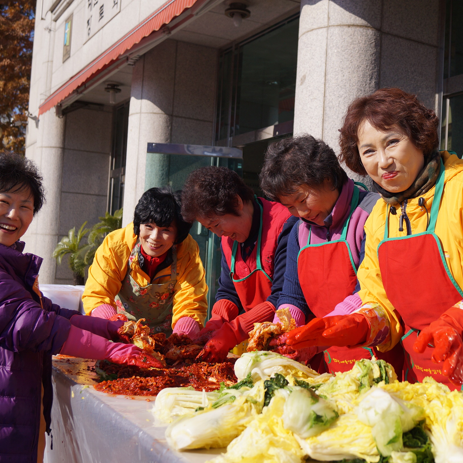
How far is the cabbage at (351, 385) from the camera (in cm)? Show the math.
Opposite edges: (330, 401), (386, 362)
True size ≈ 15.6 cm
Size in the image = √((386 − 330)² + (401 − 362)²) = 68 px
Focal length ≈ 700 px
Depth = focal length × true size ÷ size in the image = 700 × 15.6 ÷ 68 = 160.6 cm
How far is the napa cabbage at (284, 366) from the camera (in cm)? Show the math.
Opposite edges: (234, 372), (331, 375)
True size ≈ 24.8 cm
Size in the image = √((331 − 234)² + (375 − 372)²) = 97 px
Depth = focal length × true size ÷ size in the image = 700 × 24.8 ÷ 97 = 179.0 cm
